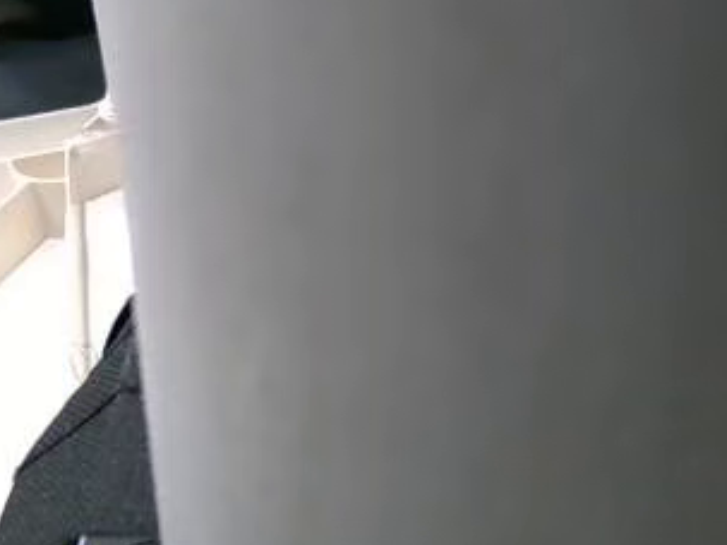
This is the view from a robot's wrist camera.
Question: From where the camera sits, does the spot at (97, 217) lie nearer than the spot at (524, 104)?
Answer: no

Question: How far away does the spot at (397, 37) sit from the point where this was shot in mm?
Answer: 41

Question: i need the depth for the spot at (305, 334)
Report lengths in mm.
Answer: 50

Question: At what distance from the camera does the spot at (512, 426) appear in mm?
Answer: 51

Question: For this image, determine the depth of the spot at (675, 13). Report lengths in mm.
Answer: 39

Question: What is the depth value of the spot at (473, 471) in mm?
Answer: 53

